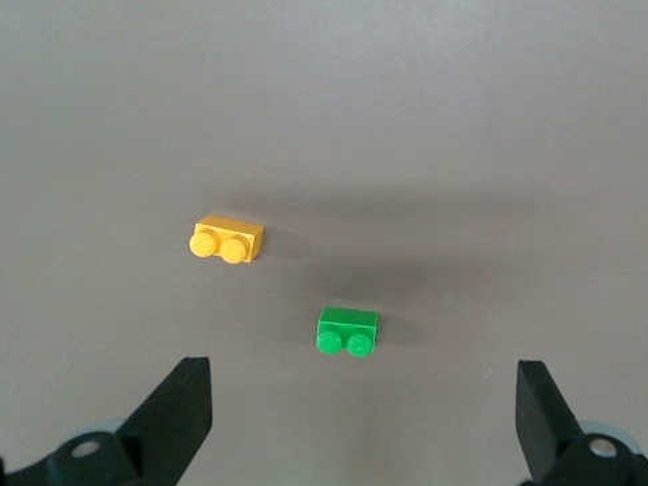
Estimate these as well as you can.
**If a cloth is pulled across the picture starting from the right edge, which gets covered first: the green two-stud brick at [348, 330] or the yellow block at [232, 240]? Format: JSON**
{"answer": "the green two-stud brick"}

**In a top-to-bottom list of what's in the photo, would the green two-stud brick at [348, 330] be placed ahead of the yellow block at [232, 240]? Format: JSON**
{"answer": "no"}

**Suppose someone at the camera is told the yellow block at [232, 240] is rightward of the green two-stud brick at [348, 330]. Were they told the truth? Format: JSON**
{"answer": "no"}

